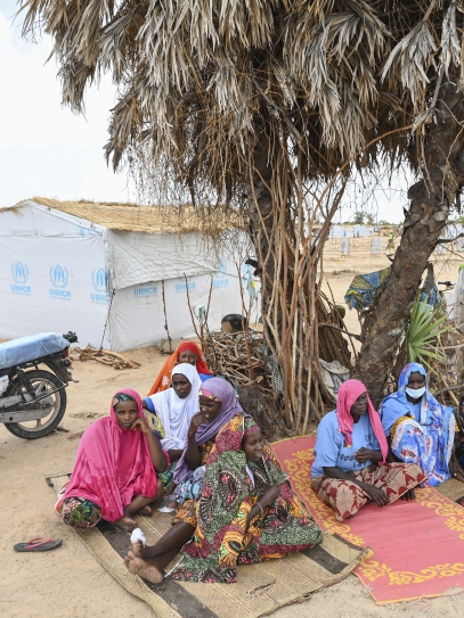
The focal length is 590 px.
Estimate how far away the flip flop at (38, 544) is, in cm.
365.8
